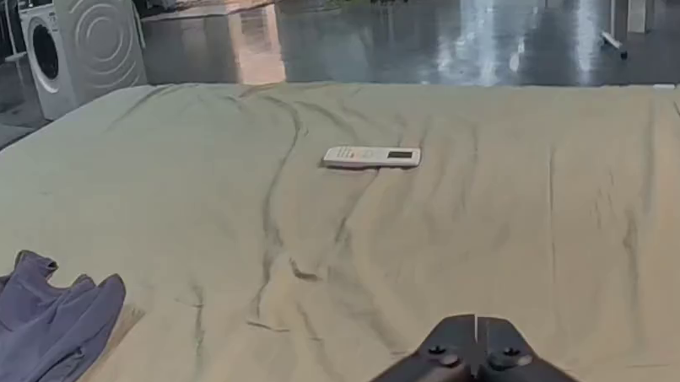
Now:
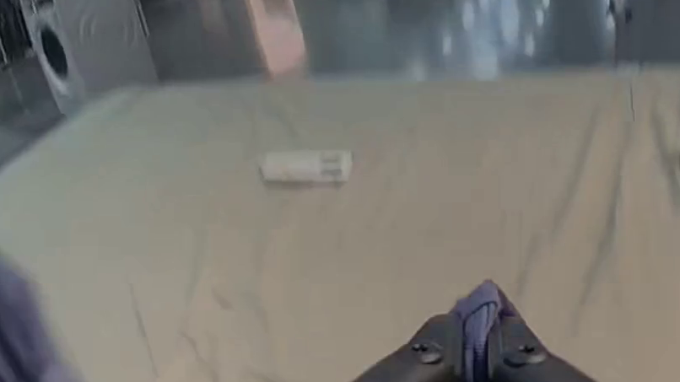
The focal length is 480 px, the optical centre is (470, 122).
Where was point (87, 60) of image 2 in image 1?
[80, 63]
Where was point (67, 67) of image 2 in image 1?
[57, 70]
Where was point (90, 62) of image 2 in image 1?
[84, 66]
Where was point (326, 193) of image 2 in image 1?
[397, 175]
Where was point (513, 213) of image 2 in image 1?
[601, 195]
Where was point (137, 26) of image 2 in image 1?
[133, 35]
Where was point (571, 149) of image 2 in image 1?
[636, 146]
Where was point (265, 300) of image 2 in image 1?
[359, 276]
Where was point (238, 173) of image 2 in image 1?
[291, 160]
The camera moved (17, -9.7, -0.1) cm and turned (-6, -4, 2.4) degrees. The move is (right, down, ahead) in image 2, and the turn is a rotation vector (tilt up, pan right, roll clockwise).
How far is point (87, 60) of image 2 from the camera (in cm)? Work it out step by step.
Same point in image 1: (80, 63)
Lens distortion: too large to triangulate
Estimated depth ~ 221.0 cm
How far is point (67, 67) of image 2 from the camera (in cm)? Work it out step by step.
Same point in image 1: (57, 70)
Lens distortion: too large to triangulate
Estimated depth ~ 218.0 cm
